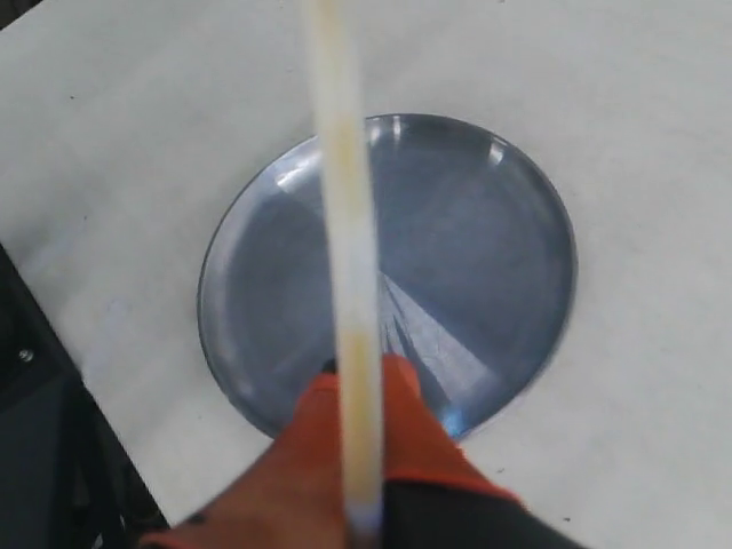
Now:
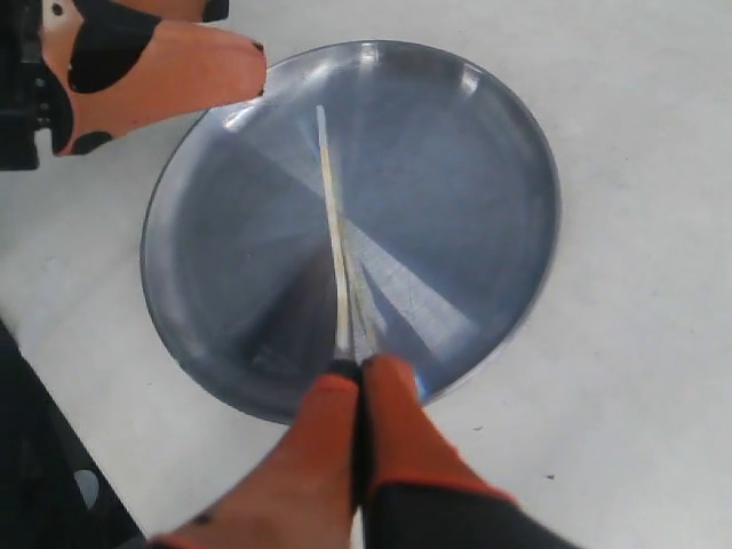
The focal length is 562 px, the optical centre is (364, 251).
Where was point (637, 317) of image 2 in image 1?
[648, 372]
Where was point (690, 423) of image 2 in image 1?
[695, 473]
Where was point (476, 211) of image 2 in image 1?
[499, 269]
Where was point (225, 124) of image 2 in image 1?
[277, 183]
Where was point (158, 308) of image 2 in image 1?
[210, 347]
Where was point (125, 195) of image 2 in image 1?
[184, 244]
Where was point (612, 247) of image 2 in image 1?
[625, 307]
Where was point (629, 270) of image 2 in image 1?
[640, 329]
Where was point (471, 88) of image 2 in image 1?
[497, 159]
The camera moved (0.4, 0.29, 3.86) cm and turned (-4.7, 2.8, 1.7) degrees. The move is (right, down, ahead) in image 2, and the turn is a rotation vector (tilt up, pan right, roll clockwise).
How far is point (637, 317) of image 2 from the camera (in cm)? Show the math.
In image 1: (648, 372)
Lens distortion: small
Corrected for the turn = (648, 372) rotated by (4.7, -2.8, -1.7) degrees = (613, 315)
Disparity in x = 613 − 637 = -24 px
Pixels from centre = 613 − 364 = 249 px
Depth = (focal length × move right − pixels from centre × move ahead) ÷ disparity = (562 × 0.4 − 249 × 3.86) ÷ (-24) = (224.8 − 961.14) ÷ (-24) = -736.34 ÷ (-24) = 30.7 cm
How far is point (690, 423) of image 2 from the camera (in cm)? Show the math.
In image 1: (695, 473)
Lens distortion: small
Corrected for the turn = (695, 473) rotated by (4.7, -2.8, -1.7) degrees = (656, 407)
Disparity in x = 656 − 690 = -34 px
Pixels from centre = 656 − 364 = 292 px
Depth = (focal length × move right − pixels from centre × move ahead) ÷ disparity = (562 × 0.4 − 292 × 3.86) ÷ (-34) = (224.8 − 1127.12) ÷ (-34) = -902.32 ÷ (-34) = 26.5 cm
